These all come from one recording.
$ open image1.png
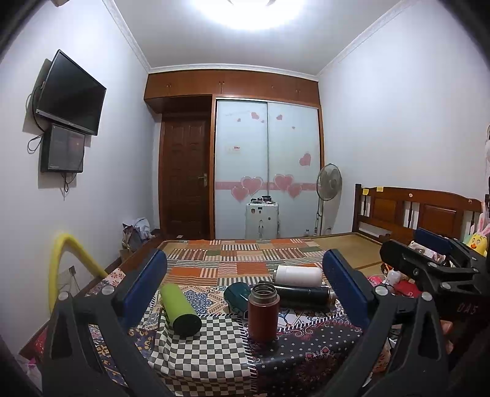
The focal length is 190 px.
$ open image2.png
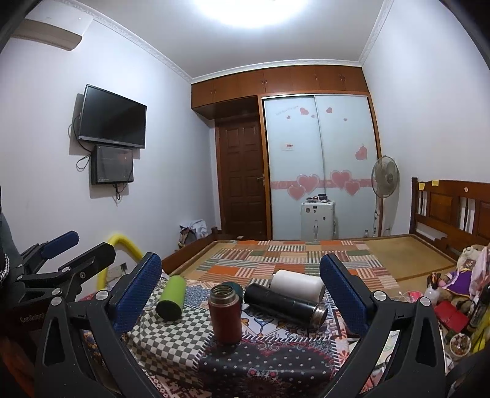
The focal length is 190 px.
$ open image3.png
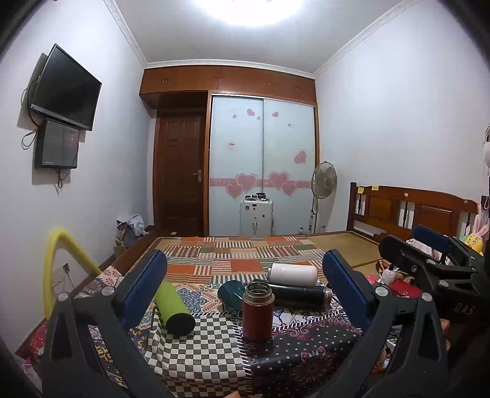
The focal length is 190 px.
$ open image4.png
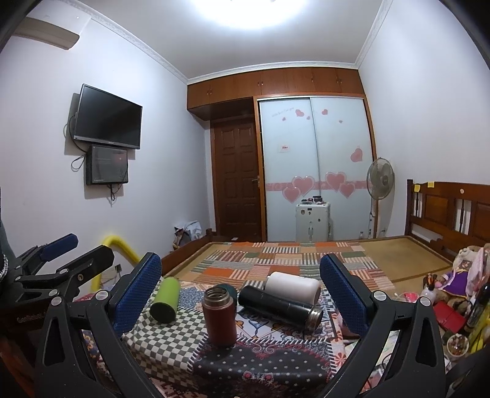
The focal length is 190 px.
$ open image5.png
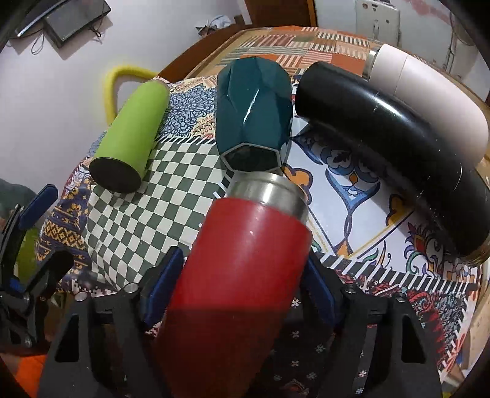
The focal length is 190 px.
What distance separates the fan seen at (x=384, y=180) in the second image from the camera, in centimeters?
146.4
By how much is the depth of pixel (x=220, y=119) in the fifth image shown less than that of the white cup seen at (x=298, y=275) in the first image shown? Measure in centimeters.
34.5
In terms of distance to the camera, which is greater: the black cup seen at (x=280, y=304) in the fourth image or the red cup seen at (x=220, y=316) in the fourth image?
black cup
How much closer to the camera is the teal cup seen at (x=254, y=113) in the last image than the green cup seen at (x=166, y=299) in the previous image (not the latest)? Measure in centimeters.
28.4
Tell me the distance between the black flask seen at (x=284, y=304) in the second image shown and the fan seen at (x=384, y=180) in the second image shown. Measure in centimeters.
178.3
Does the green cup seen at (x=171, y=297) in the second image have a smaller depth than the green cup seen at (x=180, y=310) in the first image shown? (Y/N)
N.
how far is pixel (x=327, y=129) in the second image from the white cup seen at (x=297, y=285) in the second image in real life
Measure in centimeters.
220.8
